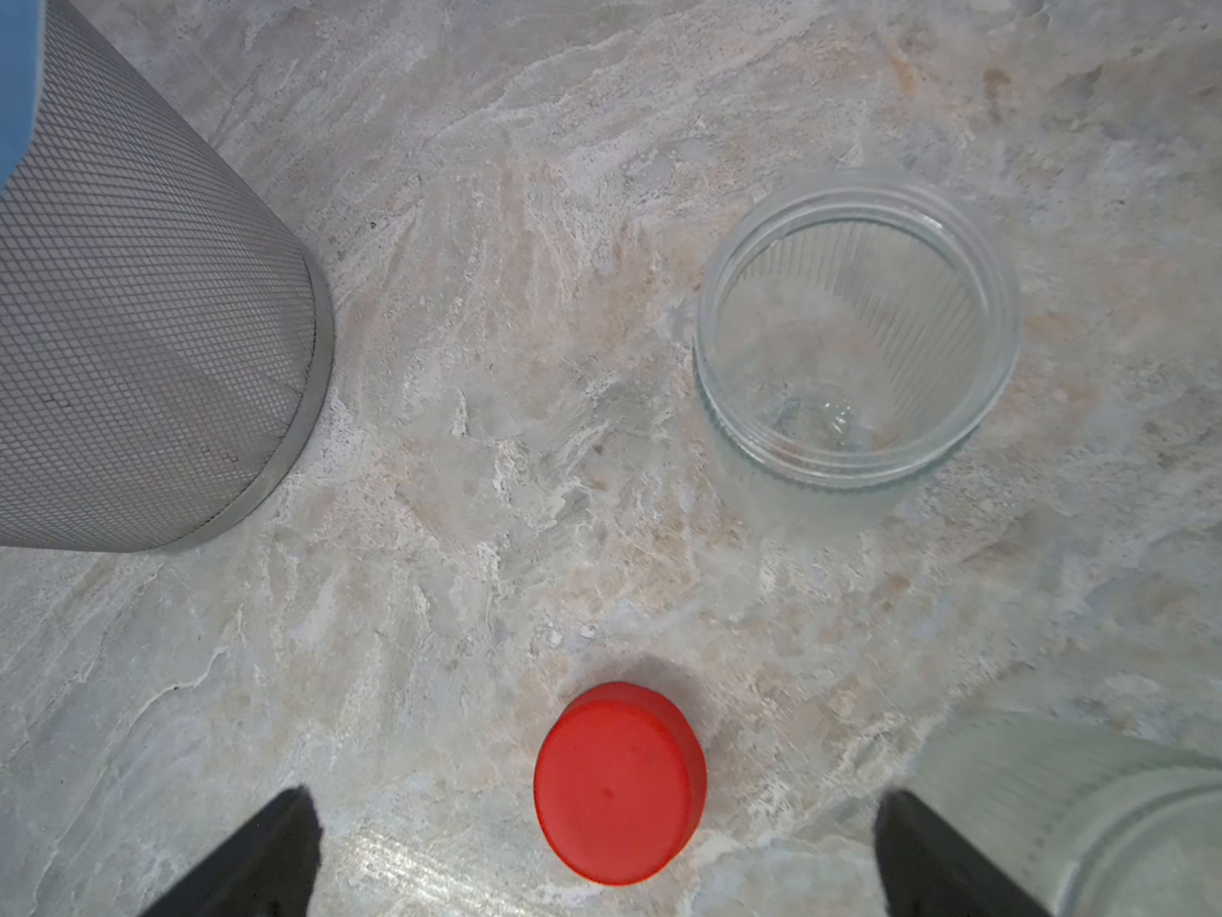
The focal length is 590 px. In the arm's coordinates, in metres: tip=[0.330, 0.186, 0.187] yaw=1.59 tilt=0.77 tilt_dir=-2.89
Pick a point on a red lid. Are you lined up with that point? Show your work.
Red lid: pixel (620, 760)
Where the gripper would land if lowered straight down: (691, 726)
Offset right in the picture ≈ -0.027 m
Offset up in the picture ≈ -0.010 m
Picture right, in the arm's axes = (cos(yaw), sin(yaw)) = (cos(1.59), sin(1.59)) = (-0.019, 1.000)
Picture up, in the arm's axes = (-sin(yaw), cos(yaw)) = (-1.000, -0.019)
Move = offset right * picture right + offset up * picture up = -0.027 * (-0.019, 1.000) + (-0.010) * (-1.000, -0.019) = (0.011, -0.027) m
New position = tip + move = (0.330, 0.186) + (0.011, -0.027) = (0.341, 0.159) m
Distance to move = sqrt(0.011^2 + (-0.027)^2) = 0.029 m
Lined up (within 0.02 m)? 0.029 >= 0.02, so no
